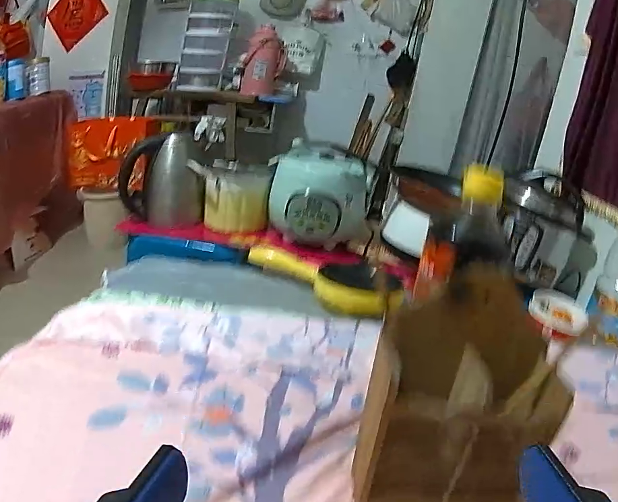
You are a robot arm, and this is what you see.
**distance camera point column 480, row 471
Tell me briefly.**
The estimated depth of point column 480, row 471 from the camera is 258 millimeters.

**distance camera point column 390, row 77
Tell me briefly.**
The estimated depth of point column 390, row 77 from the camera is 2148 millimeters.

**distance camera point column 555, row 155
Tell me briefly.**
The estimated depth of point column 555, row 155 from the camera is 1074 millimeters.

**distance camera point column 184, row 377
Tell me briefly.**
The estimated depth of point column 184, row 377 from the camera is 416 millimeters.

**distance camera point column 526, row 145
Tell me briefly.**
The estimated depth of point column 526, row 145 from the camera is 2054 millimeters.

